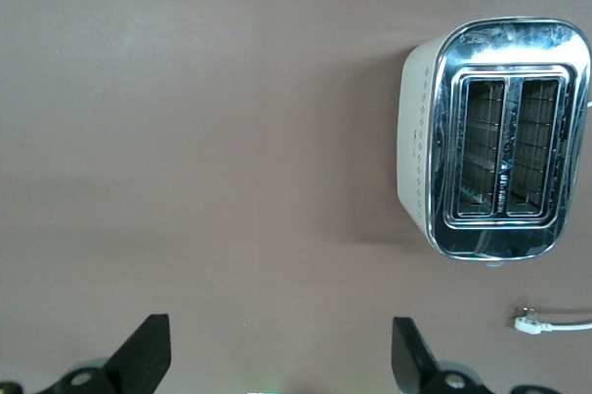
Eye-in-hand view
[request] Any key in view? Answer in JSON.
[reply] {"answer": false}
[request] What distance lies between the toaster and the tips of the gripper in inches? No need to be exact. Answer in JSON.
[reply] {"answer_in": 13}
